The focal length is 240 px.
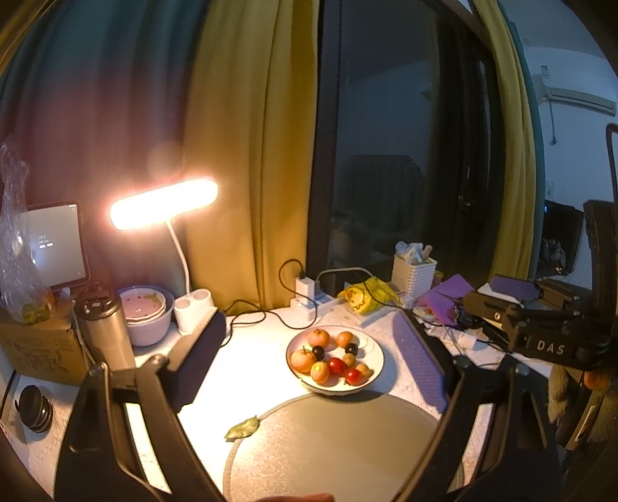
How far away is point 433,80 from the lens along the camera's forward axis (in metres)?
0.764

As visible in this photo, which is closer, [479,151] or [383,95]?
[383,95]

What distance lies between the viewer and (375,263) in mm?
837

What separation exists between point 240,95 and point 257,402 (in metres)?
0.507

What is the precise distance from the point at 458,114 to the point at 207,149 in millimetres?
1149

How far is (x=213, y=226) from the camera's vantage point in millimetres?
439

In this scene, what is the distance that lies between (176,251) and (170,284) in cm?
8.4

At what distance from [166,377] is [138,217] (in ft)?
0.898

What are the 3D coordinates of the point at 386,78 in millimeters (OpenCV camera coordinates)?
(266, -575, 608)

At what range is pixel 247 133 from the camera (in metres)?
0.370

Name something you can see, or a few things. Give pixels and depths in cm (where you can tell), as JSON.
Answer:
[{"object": "round grey mat", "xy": [340, 444], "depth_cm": 24.0}, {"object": "lit desk lamp", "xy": [164, 209], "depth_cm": 27.6}, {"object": "tablet", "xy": [58, 243]}, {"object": "white plate", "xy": [375, 369], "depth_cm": 37.2}, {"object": "dry leaf", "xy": [243, 428], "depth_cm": 25.6}]

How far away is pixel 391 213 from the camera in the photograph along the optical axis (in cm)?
80.6

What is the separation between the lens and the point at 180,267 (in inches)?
16.55

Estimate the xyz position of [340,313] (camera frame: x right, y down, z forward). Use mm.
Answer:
(79, 157, 556)

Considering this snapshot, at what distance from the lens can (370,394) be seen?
33.0 cm

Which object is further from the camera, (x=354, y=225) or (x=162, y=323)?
(x=354, y=225)

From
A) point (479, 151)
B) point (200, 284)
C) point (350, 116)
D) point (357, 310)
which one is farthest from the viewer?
point (479, 151)

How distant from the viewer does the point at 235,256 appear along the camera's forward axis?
48.1 cm
